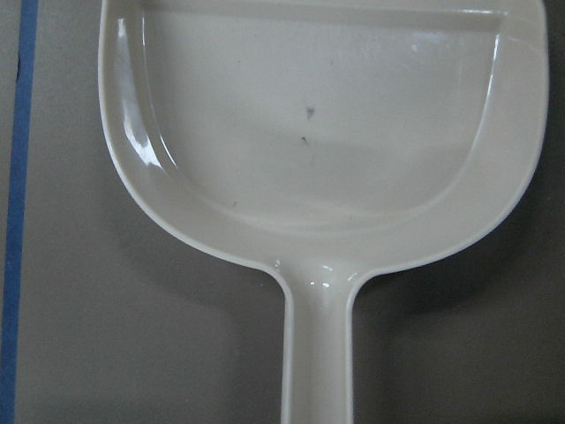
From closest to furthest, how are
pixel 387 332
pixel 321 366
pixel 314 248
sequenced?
1. pixel 321 366
2. pixel 314 248
3. pixel 387 332

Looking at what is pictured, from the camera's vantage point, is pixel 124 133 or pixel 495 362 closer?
pixel 124 133

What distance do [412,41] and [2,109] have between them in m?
0.246

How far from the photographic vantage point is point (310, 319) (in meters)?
0.192

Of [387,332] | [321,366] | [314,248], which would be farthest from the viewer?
[387,332]

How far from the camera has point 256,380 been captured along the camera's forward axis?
244 millimetres

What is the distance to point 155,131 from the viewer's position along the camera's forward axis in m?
0.237

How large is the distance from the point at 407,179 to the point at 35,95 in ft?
0.738

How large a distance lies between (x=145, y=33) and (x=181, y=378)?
0.666 feet

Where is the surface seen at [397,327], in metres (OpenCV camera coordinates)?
(0.068, 0.067, 0.245)

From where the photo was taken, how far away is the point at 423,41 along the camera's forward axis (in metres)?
0.241

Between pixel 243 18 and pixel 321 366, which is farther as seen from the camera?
pixel 243 18

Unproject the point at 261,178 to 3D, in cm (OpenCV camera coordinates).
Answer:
(-1.2, -2.1, 24.1)

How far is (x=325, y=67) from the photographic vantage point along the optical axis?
9.49 inches

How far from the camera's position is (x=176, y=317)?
244 mm

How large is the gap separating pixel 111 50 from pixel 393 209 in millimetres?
184

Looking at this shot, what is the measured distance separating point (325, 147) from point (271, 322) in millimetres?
109

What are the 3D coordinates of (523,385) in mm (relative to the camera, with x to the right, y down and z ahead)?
(145, 103, 245)

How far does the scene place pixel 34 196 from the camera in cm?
24.3

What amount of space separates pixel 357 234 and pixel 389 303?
47 mm

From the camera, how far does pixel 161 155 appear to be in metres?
0.237

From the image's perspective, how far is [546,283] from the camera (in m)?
0.246
